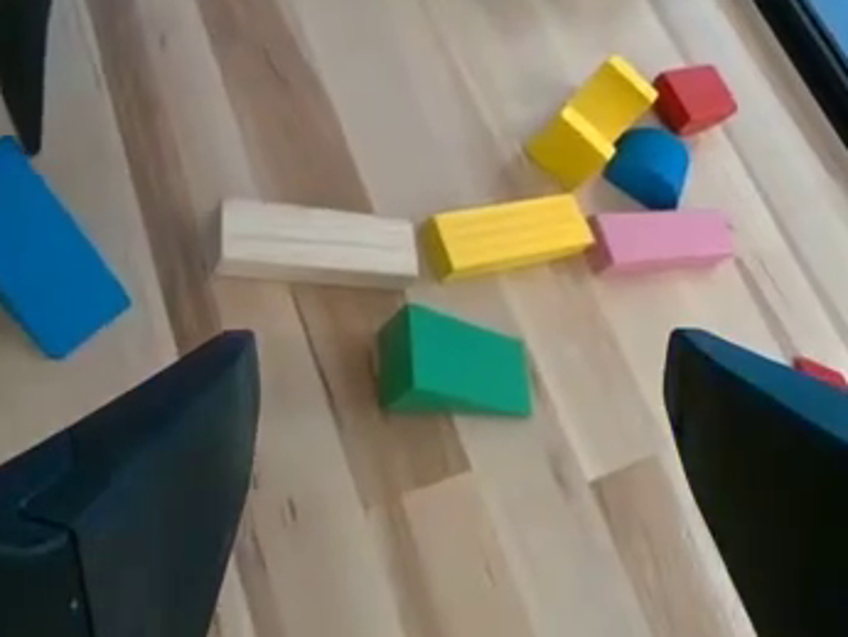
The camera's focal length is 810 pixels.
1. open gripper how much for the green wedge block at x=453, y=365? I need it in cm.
3.5 cm.
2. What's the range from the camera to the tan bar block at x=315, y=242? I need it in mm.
282 mm.
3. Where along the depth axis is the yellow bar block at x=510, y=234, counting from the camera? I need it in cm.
31.9 cm.
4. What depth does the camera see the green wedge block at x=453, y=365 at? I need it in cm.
27.5 cm.
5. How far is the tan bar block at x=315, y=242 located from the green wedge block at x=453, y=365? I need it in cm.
6.4 cm.
